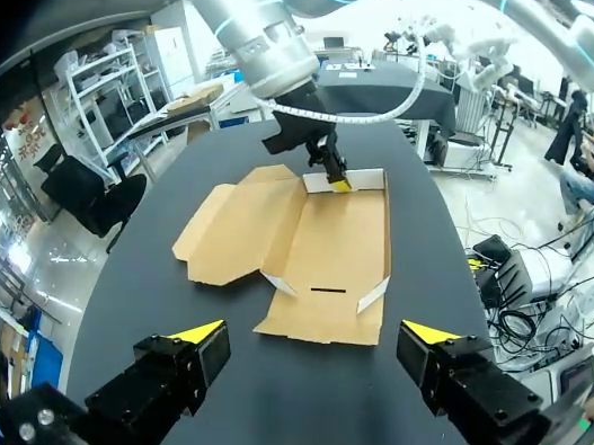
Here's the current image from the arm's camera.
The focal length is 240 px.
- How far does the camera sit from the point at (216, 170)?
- About 567 millimetres.
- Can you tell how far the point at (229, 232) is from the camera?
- About 344 millimetres.
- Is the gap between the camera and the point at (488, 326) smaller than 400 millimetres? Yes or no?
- No.
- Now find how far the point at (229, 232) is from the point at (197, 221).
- About 91 millimetres.
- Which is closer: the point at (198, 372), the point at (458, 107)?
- The point at (198, 372).
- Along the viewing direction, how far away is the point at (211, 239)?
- About 342 millimetres.
